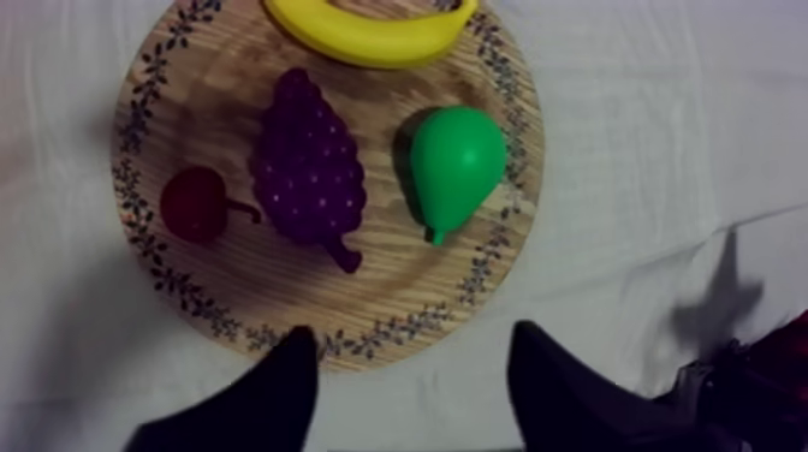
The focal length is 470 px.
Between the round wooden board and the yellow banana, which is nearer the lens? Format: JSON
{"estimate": "yellow banana"}
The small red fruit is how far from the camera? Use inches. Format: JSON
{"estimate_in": 10.7}
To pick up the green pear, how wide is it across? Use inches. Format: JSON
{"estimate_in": 2.5}
